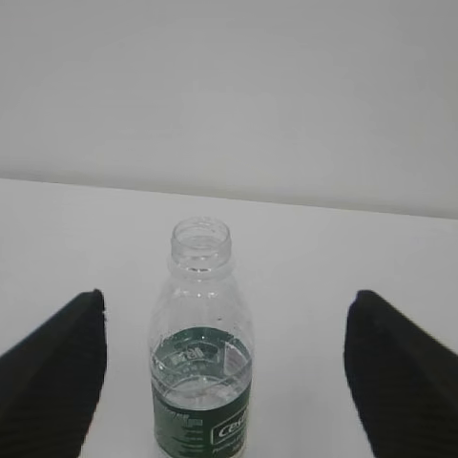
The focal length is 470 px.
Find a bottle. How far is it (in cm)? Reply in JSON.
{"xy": [201, 333], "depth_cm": 24.6}
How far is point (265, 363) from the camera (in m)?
0.37
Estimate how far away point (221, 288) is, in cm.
23.7
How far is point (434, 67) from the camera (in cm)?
45.7
